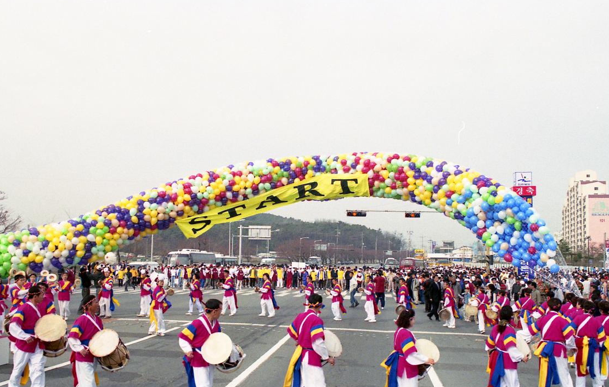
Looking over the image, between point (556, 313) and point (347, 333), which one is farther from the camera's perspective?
point (347, 333)

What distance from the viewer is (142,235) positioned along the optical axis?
13.7 metres

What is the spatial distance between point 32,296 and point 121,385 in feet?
6.05

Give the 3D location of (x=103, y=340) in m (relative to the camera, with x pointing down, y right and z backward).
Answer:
(1.83, -2.50, -6.97)

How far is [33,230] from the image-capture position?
13.1m

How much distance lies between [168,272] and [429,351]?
34.0 metres

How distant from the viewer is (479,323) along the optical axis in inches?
621

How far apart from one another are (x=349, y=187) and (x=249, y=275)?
86.9ft

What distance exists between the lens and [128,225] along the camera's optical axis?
13.4 metres

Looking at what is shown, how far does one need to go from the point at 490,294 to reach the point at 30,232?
535 inches

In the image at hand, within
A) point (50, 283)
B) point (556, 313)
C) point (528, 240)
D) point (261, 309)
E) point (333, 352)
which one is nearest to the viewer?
point (333, 352)

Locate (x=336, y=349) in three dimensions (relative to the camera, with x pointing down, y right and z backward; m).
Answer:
(1.90, 0.38, -6.81)

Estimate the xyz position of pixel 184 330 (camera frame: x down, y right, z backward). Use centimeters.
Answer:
(159, -139, -648)

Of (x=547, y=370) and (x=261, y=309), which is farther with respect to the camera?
(x=261, y=309)

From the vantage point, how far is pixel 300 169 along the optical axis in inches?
561

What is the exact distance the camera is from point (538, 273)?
46.3 feet

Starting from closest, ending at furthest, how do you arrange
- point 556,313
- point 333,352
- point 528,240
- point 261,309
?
1. point 333,352
2. point 556,313
3. point 528,240
4. point 261,309

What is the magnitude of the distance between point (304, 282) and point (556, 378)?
2925 centimetres

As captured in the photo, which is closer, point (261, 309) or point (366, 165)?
point (366, 165)

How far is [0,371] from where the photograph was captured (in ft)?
30.3

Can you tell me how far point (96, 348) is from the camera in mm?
6884

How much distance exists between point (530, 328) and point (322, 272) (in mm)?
29026

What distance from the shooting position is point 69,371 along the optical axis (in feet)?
30.6
